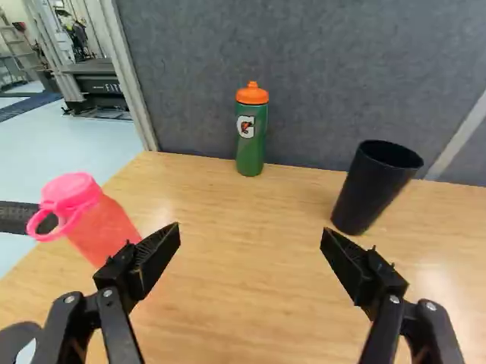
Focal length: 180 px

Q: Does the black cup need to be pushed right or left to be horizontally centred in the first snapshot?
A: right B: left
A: B: left
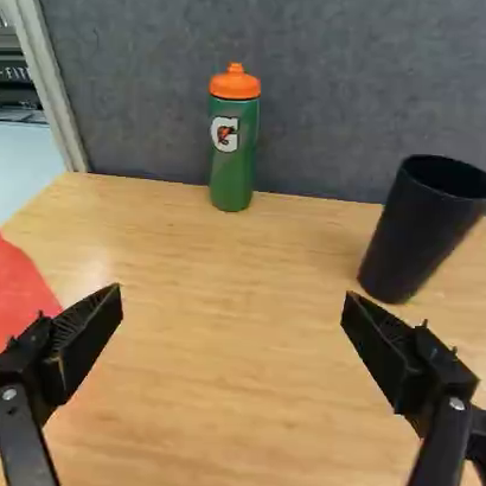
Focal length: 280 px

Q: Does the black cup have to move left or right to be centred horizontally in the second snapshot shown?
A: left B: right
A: A: left
